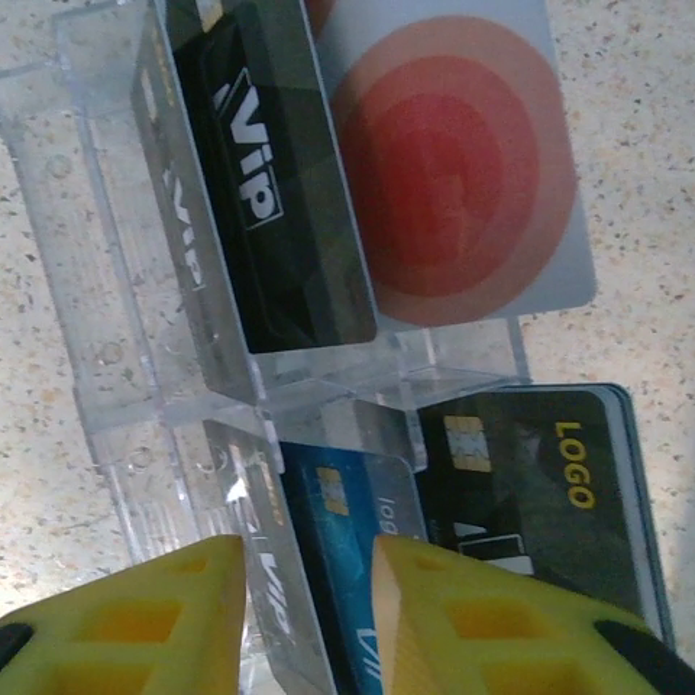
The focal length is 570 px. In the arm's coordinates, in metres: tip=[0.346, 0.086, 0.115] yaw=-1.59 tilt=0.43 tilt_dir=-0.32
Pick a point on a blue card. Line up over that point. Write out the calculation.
Blue card: pixel (342, 542)
Where the gripper would land: (282, 490)
Offset right in the picture ≈ 0.012 m
Offset up in the picture ≈ -0.009 m
Picture right, in the arm's axes = (cos(yaw), sin(yaw)) = (cos(-1.59), sin(-1.59)) = (-0.019, -1.000)
Picture up, in the arm's axes = (-sin(yaw), cos(yaw)) = (1.000, -0.019)
Move = offset right × picture right + offset up × picture up = 0.012 × (-0.019, -1.000) + (-0.009) × (1.000, -0.019) = (-0.009, -0.012) m
Goal = tip + move = (0.346, 0.086) + (-0.009, -0.012) = (0.337, 0.074) m
Length of the move = √((-0.009)² + (-0.012)²) = 0.015 m
Already lined up (within 0.02 m)? 0.015 < 0.02, so yes
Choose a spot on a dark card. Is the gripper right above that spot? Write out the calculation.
Dark card: pixel (545, 500)
Where the gripper would land: (282, 490)
Offset right in the picture ≈ 0.042 m
Offset up in the picture ≈ 0.009 m
Picture right, in the arm's axes = (cos(yaw), sin(yaw)) = (cos(-1.59), sin(-1.59)) = (-0.019, -1.000)
Picture up, in the arm's axes = (-sin(yaw), cos(yaw)) = (1.000, -0.019)
Move = offset right × picture right + offset up × picture up = 0.042 × (-0.019, -1.000) + 0.009 × (1.000, -0.019) = (0.008, -0.042) m
Goal = tip + move = (0.346, 0.086) + (0.008, -0.042) = (0.354, 0.044) m
Length of the move = √(0.008² + (-0.042)²) = 0.043 m
Lined up (within 0.02 m)? 0.043 ≥ 0.02, so no
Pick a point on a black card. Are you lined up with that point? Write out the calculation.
Black card: pixel (270, 188)
Where the gripper would land: (282, 490)
Offset right in the picture ≈ -0.003 m
Offset up in the picture ≈ 0.067 m
Picture right, in the arm's axes = (cos(yaw), sin(yaw)) = (cos(-1.59), sin(-1.59)) = (-0.019, -1.000)
Picture up, in the arm's axes = (-sin(yaw), cos(yaw)) = (1.000, -0.019)
Move = offset right × picture right + offset up × picture up = -0.003 × (-0.019, -1.000) + 0.067 × (1.000, -0.019) = (0.067, 0.002) m
Goal = tip + move = (0.346, 0.086) + (0.067, 0.002) = (0.413, 0.088) m
Length of the move = √(0.067² + 0.002²) = 0.067 m
Lined up (within 0.02 m)? 0.067 ≥ 0.02, so no
